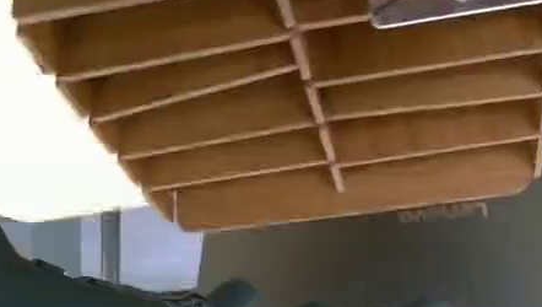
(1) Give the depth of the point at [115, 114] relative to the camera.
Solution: 25.3 centimetres.
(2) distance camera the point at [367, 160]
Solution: 26.6 centimetres.
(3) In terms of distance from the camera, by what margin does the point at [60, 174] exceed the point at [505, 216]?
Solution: 25.4 centimetres.
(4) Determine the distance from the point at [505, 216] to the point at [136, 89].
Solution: 25.5 centimetres.
